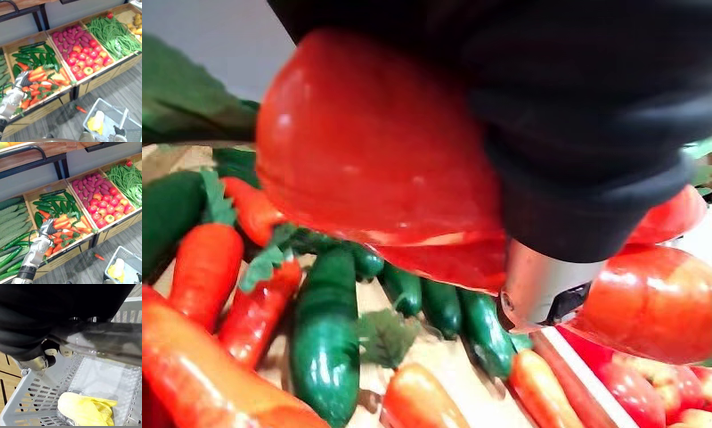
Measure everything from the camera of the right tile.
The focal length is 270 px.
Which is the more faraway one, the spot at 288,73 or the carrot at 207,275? The carrot at 207,275.
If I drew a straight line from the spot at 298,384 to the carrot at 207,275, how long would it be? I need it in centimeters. About 10.8 cm.
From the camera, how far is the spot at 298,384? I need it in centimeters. About 19.3 cm.
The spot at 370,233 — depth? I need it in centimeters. About 8.5 cm.
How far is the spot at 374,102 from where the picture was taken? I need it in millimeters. About 72 mm.
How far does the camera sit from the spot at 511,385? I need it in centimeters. About 29.2 cm.
